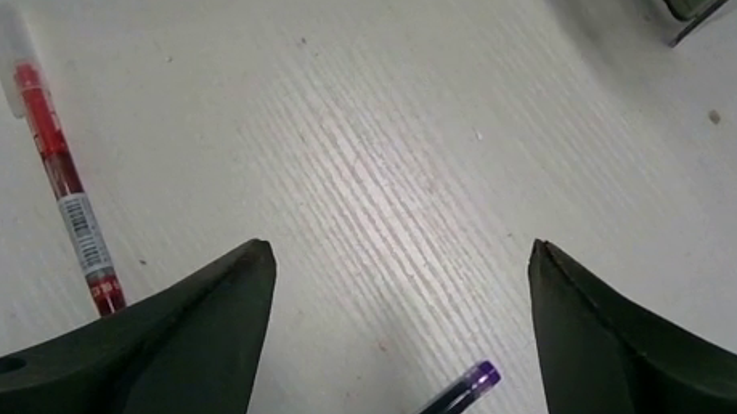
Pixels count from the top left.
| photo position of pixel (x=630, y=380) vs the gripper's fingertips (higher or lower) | lower |
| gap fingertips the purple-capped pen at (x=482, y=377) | 107 millimetres |
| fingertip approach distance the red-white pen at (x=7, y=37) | 117 millimetres |
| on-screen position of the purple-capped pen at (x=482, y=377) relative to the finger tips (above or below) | below |
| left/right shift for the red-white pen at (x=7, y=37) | 159 millimetres left |
